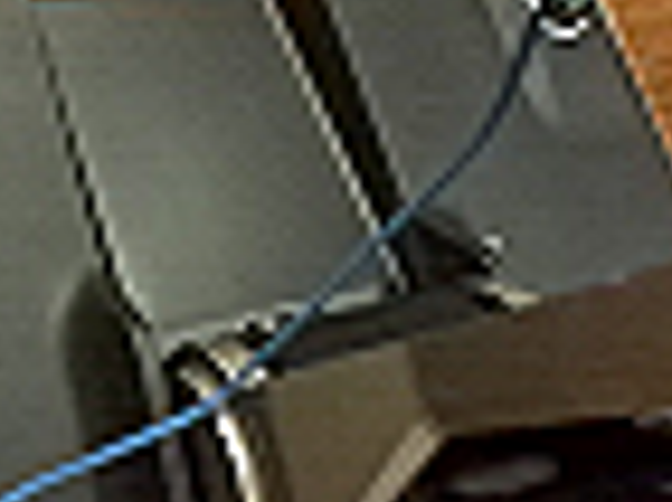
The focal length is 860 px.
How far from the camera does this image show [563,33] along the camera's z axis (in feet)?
2.09

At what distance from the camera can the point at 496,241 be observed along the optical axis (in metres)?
0.55

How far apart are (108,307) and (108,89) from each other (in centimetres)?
16.0

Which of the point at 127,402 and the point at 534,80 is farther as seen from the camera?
the point at 534,80

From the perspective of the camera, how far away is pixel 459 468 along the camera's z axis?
332 mm

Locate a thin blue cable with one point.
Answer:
(99, 459)

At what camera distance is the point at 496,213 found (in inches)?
22.11

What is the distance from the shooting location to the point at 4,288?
1.299ft

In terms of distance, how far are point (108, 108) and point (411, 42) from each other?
20.4cm

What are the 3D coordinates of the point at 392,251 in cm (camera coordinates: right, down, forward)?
(3.2, 0.0, 53.6)

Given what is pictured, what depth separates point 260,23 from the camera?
23.06 inches

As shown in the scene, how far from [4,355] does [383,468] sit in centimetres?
19.3

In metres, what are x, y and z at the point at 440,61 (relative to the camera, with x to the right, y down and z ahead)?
(0.064, -0.123, 0.586)

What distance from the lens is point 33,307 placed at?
39.8 cm

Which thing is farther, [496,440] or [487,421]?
[496,440]

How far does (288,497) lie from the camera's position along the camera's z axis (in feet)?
1.08

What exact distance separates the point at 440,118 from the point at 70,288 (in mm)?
271

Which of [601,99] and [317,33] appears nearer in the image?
[317,33]
